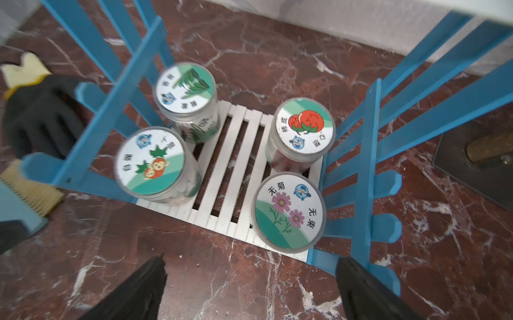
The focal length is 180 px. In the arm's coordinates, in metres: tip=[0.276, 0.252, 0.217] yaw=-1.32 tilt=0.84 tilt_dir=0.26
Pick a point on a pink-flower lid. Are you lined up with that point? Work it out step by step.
Pink-flower lid: pixel (288, 212)
Where the gripper would land if it went straight down: (252, 247)
Gap right in the picture ≈ 0.041 m
Gap up in the picture ≈ 0.038 m
Picture right, in the arm's axes = (cos(yaw), sin(yaw)) = (cos(-1.32), sin(-1.32)) = (0.248, -0.969)
Picture up, in the arm's axes = (-sin(yaw), cos(yaw)) = (0.969, 0.248)
Move = gap right · picture right + gap up · picture up = 0.041 · (0.248, -0.969) + 0.038 · (0.969, 0.248) = (0.047, -0.030) m
Target = tip + move = (0.276, 0.252) + (0.047, -0.030) = (0.323, 0.222) m
Length of the move = √(0.047² + (-0.030)²) = 0.056 m
Lined up (within 0.02 m)? 0.056 ≥ 0.02, so no
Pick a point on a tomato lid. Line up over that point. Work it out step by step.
Tomato lid: pixel (303, 128)
Where the gripper would land if it went straight down: (252, 247)
Gap right in the picture ≈ 0.066 m
Gap up in the picture ≈ 0.137 m
Picture right, in the arm's axes = (cos(yaw), sin(yaw)) = (cos(-1.32), sin(-1.32)) = (0.248, -0.969)
Picture up, in the arm's axes = (-sin(yaw), cos(yaw)) = (0.969, 0.248)
Move = gap right · picture right + gap up · picture up = 0.066 · (0.248, -0.969) + 0.137 · (0.969, 0.248) = (0.149, -0.030) m
Target = tip + move = (0.276, 0.252) + (0.149, -0.030) = (0.425, 0.222) m
Length of the move = √(0.149² + (-0.030)²) = 0.152 m
Already lined up (within 0.02 m)? 0.152 ≥ 0.02, so no
